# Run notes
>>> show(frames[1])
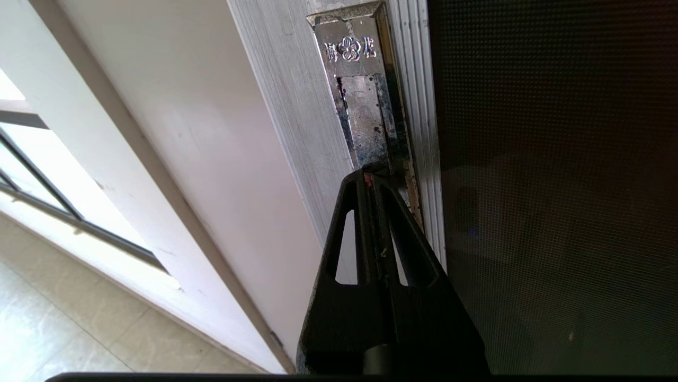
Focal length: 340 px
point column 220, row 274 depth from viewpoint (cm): 101.3
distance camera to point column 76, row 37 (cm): 63.1
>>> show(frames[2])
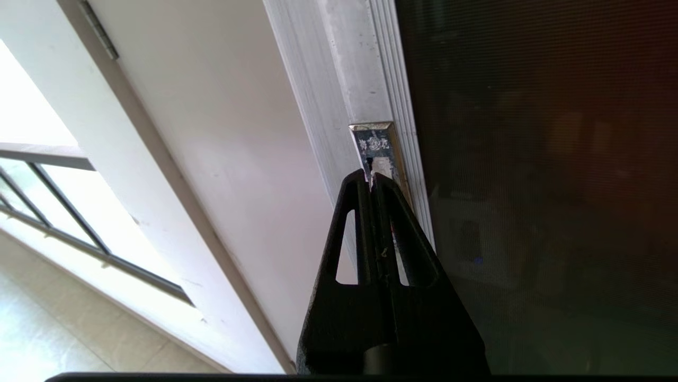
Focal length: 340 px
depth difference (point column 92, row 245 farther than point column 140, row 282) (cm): 42.2
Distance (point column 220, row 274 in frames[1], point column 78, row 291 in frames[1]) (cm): 201.5
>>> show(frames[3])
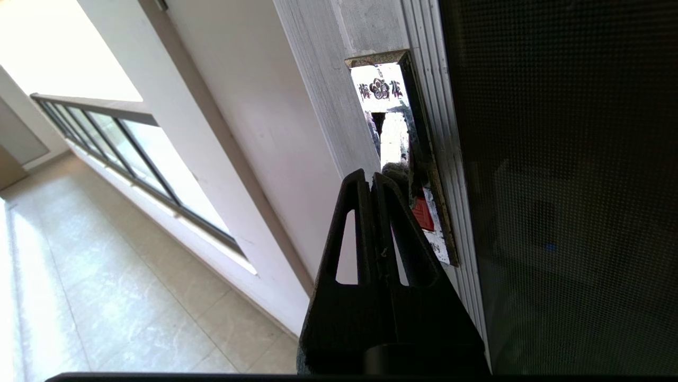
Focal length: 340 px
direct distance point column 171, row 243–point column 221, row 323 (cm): 115.9
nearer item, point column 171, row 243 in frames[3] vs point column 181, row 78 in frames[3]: point column 181, row 78 in frames[3]
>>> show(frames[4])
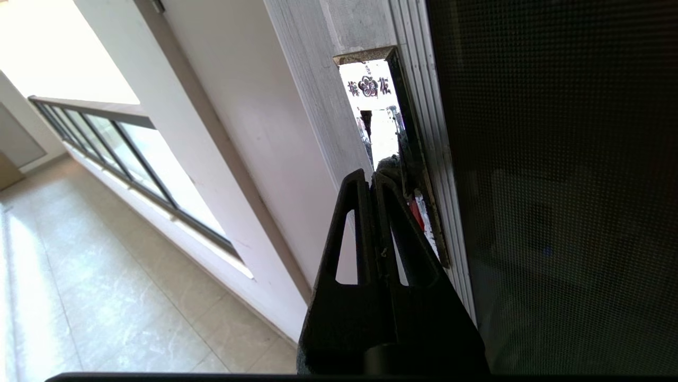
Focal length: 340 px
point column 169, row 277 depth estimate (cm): 260.2
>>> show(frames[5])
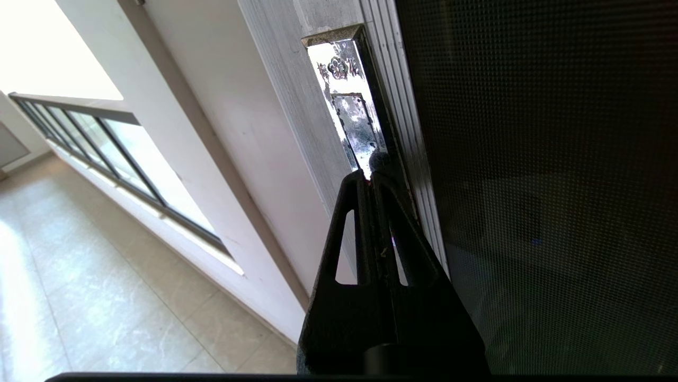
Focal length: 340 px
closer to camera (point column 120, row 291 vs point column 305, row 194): point column 305, row 194
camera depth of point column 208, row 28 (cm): 55.1
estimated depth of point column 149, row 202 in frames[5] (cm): 247.9
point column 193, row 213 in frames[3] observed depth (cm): 220.8
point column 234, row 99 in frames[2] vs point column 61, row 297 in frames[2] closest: point column 234, row 99 in frames[2]
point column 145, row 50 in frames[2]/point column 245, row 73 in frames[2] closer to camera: point column 245, row 73 in frames[2]
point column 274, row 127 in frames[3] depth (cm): 67.5
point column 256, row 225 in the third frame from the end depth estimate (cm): 107.0
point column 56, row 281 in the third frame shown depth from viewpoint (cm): 305.3
